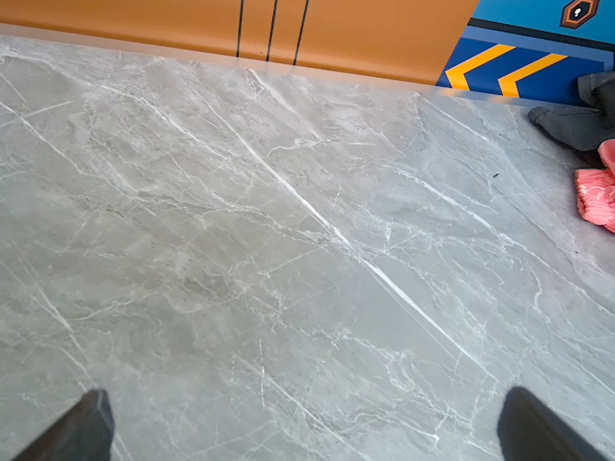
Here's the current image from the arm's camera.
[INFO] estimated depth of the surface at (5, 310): 11 inches
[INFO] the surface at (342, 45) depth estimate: 19 inches
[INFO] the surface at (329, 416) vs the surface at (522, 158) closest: The surface at (329, 416)
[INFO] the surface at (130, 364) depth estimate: 11 inches
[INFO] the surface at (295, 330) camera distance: 12 inches
